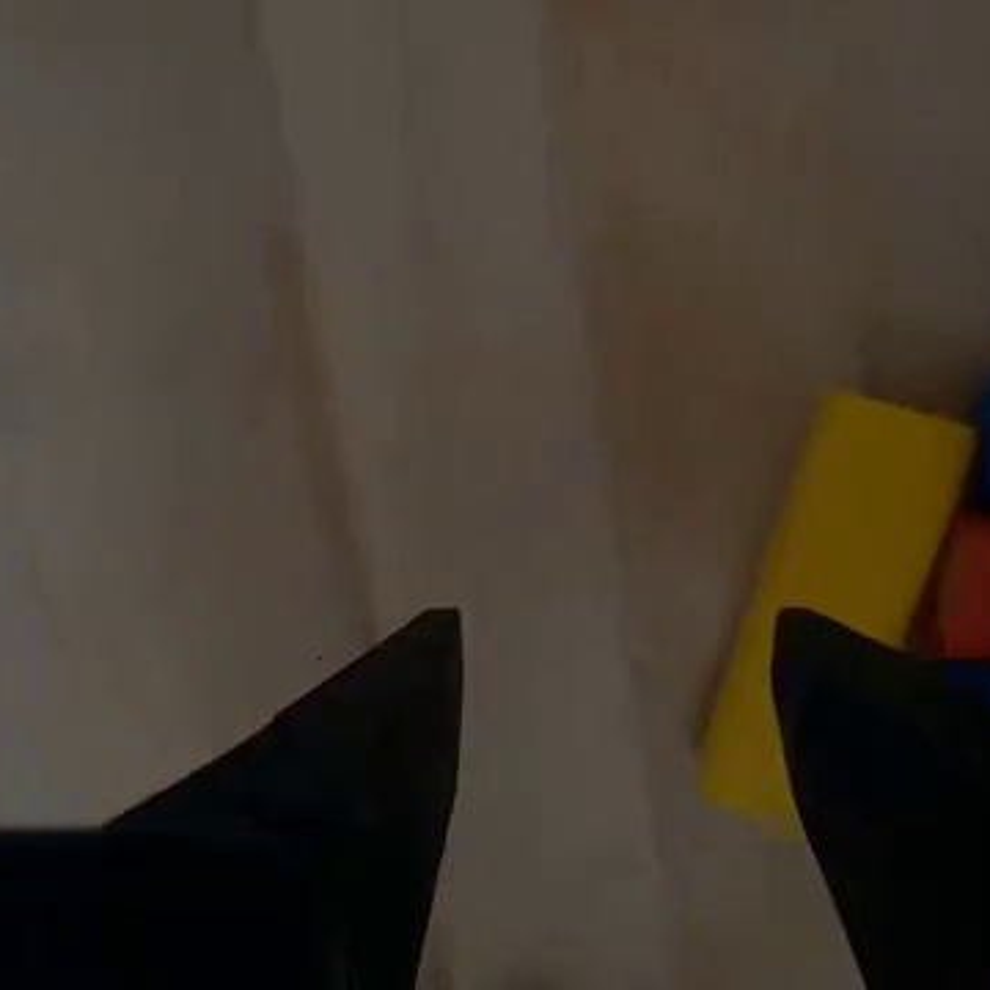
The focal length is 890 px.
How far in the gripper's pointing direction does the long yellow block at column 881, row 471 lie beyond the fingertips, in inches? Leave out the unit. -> 1.7
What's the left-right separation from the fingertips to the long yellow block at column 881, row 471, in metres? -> right by 0.045
